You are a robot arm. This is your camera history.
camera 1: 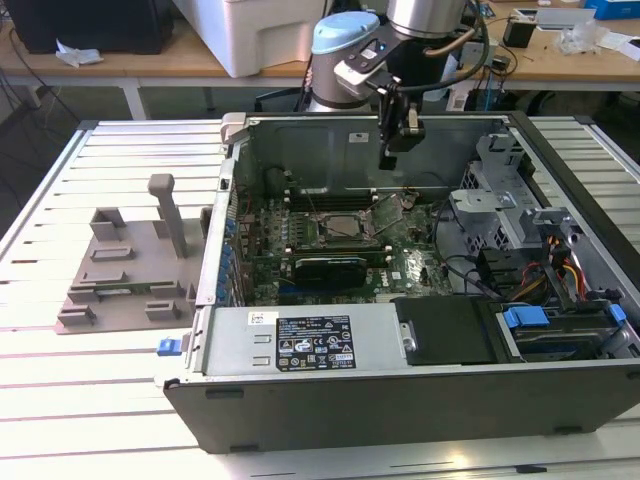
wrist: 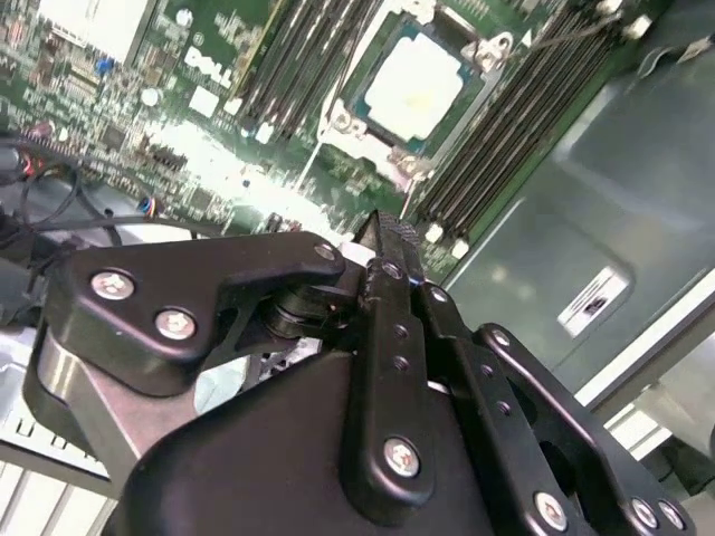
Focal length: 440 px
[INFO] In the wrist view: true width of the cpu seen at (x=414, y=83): 4 cm.
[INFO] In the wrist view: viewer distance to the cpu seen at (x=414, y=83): 24 cm.
